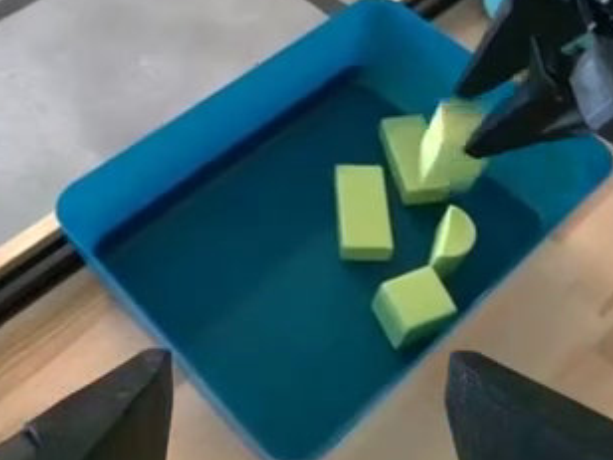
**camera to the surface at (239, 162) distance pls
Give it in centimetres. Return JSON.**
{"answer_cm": 42.5}

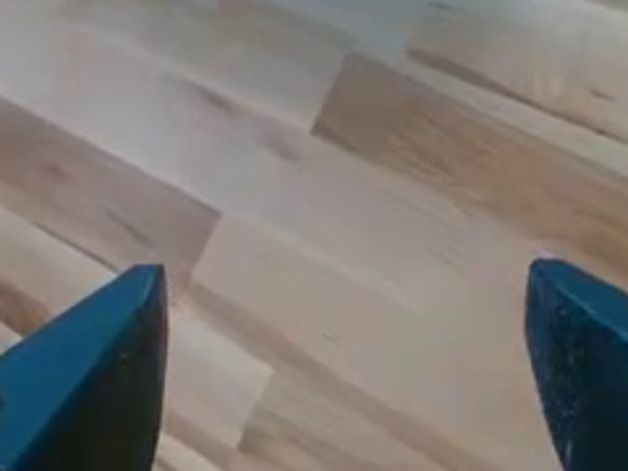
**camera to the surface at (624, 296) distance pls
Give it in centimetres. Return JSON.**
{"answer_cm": 9.6}

